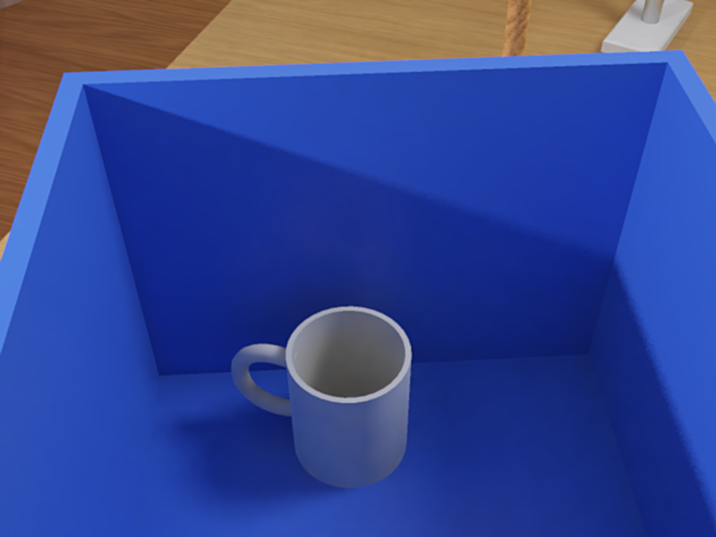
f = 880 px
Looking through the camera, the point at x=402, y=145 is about 0.447 meters away.
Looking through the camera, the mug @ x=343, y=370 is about 0.529 meters away.
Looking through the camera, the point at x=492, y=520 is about 0.487 meters away.
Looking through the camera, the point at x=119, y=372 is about 0.457 meters away.
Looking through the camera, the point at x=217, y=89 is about 0.418 meters away.
